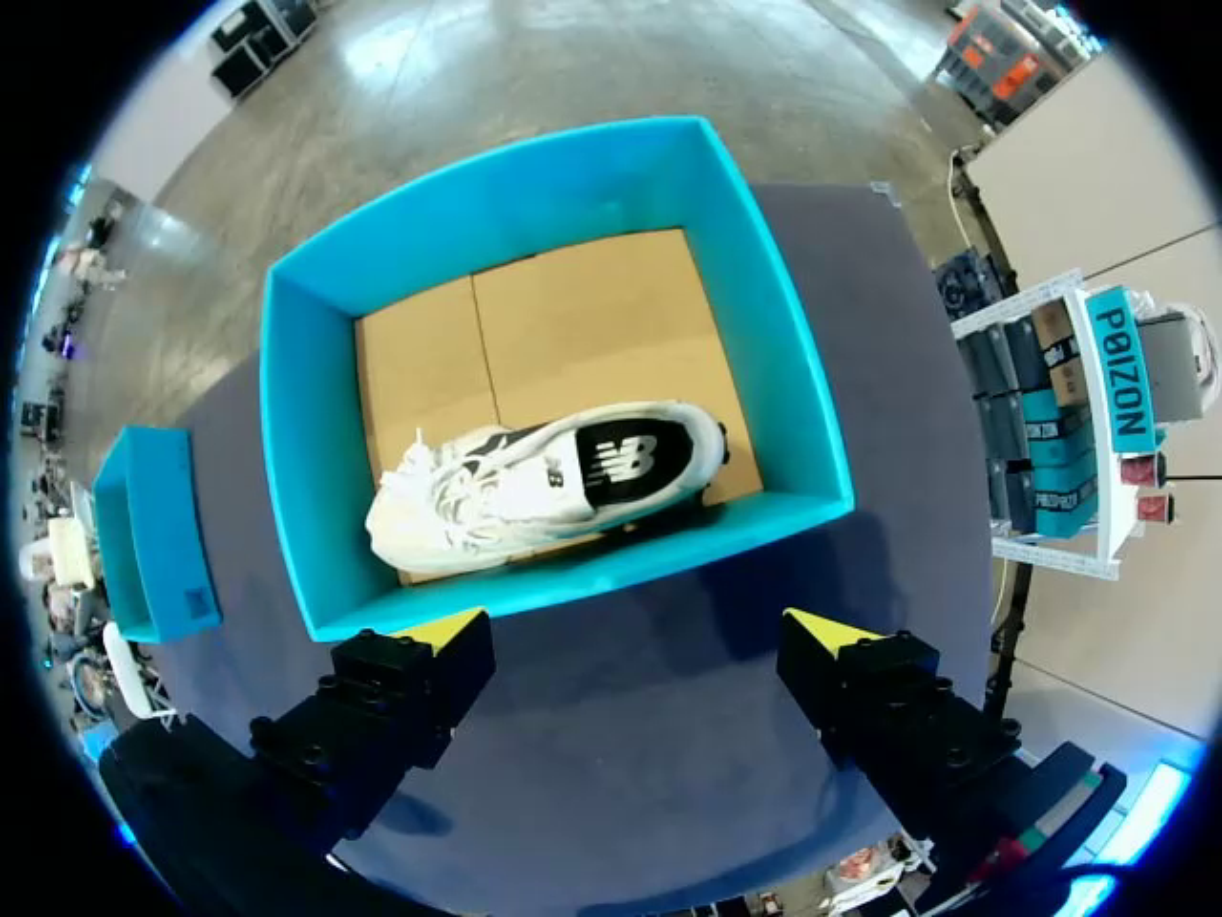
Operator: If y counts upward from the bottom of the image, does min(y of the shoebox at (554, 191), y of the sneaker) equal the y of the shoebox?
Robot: no
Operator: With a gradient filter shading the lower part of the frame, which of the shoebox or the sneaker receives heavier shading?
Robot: the sneaker
